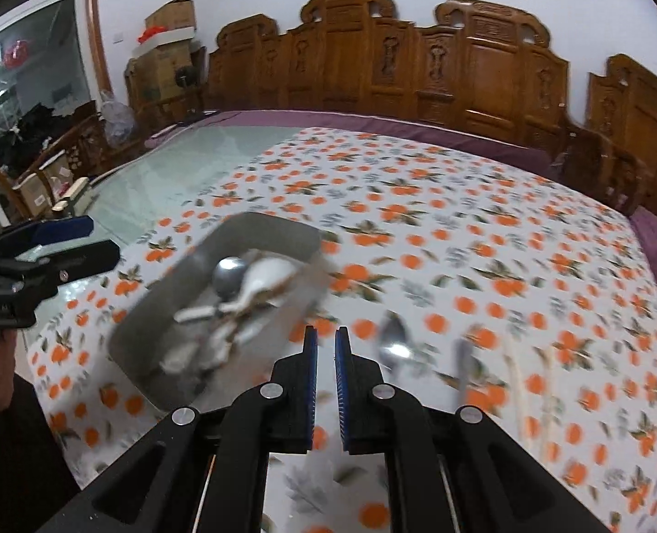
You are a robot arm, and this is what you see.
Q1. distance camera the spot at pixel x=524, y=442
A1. approx. 150 mm

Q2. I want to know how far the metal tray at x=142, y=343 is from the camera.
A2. approx. 221 mm

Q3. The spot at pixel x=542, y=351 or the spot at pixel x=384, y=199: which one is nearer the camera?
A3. the spot at pixel x=542, y=351

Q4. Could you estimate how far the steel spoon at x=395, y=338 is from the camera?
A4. approx. 238 mm

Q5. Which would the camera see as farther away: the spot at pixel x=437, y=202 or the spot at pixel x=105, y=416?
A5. the spot at pixel x=437, y=202

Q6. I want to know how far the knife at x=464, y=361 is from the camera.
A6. approx. 214 mm

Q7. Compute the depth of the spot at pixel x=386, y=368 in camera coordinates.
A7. approx. 218 mm

